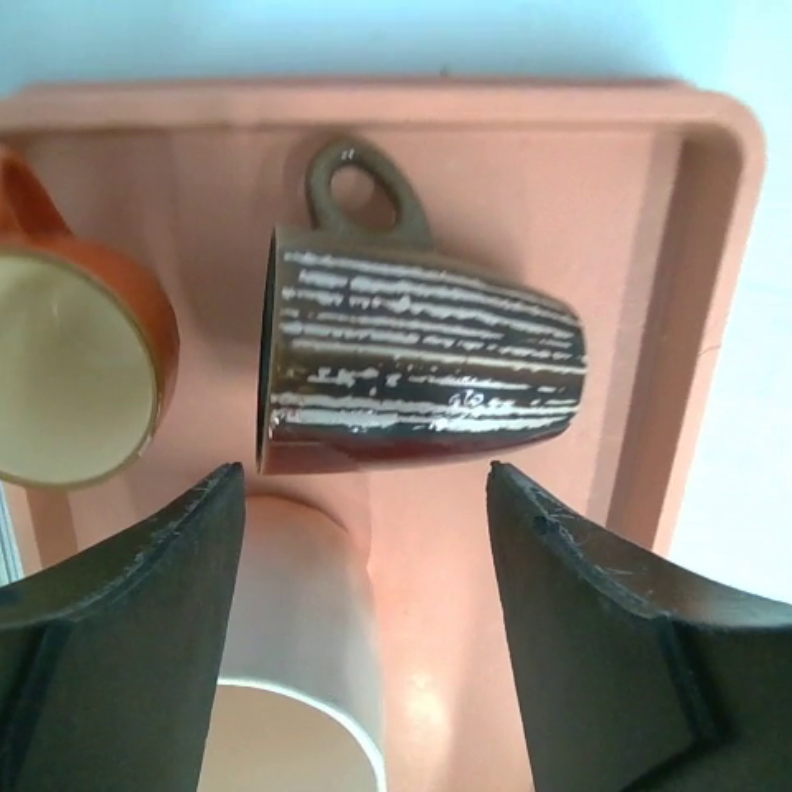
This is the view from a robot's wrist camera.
Would the gripper's fingertips stop short of the mug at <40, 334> on a forward move of 77 mm?
[A] Yes
[B] No
-> B
With respect to the picture, does the mug head down or up to reach the orange tray at <608, 197>?
[A] down
[B] up
-> B
After a forward step of 50 mm, would the gripper's fingertips sit beyond the orange tray at <608, 197>?
[A] No
[B] Yes
-> A
which way from the orange tray at <608, 197> are the jaws in the image, right or left?
[A] right
[B] left
-> B
The mug stays put; if you carried the orange tray at <608, 197> there, would you move it right or left across the image?
[A] left
[B] right
-> A
